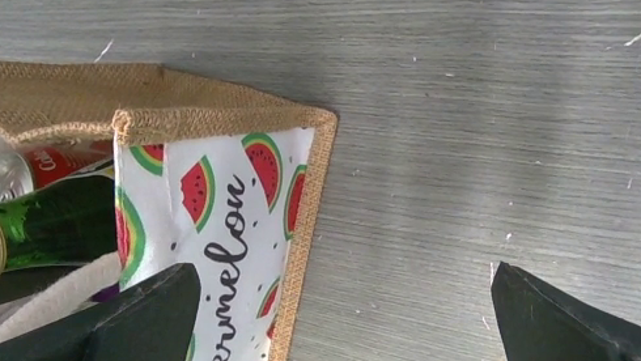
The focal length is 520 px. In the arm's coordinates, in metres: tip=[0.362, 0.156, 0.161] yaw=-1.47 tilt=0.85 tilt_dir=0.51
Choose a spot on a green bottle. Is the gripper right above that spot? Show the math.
Green bottle: pixel (60, 224)
Spot straight below the gripper: (457, 219)
Error right in the image ≈ -0.134 m
Error up in the image ≈ 0.007 m
Image right, in the arm's axes = (cos(yaw), sin(yaw)) = (cos(-1.47), sin(-1.47)) = (0.101, -0.995)
Image up, in the arm's axes = (-sin(yaw), cos(yaw)) = (0.995, 0.101)
Move = error right * image right + error up * image up = -0.134 * (0.101, -0.995) + 0.007 * (0.995, 0.101) = (-0.007, 0.134) m
Goal = tip + move = (0.362, 0.156) + (-0.007, 0.134) = (0.355, 0.290) m
Length of the move = sqrt((-0.007)^2 + 0.134^2) = 0.134 m
Lined up (within 0.02 m)? 0.134 >= 0.02, so no
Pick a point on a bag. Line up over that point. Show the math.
Bag: pixel (220, 162)
Spot straight below the gripper: (457, 219)
Error right in the image ≈ -0.083 m
Error up in the image ≈ 0.032 m
Image right, in the arm's axes = (cos(yaw), sin(yaw)) = (cos(-1.47), sin(-1.47)) = (0.101, -0.995)
Image up, in the arm's axes = (-sin(yaw), cos(yaw)) = (0.995, 0.101)
Move = error right * image right + error up * image up = -0.083 * (0.101, -0.995) + 0.032 * (0.995, 0.101) = (0.023, 0.086) m
Goal = tip + move = (0.362, 0.156) + (0.023, 0.086) = (0.385, 0.242) m
Length of the move = sqrt(0.023^2 + 0.086^2) = 0.089 m
Lined up to begin with (within 0.02 m)? 0.089 >= 0.02, so no
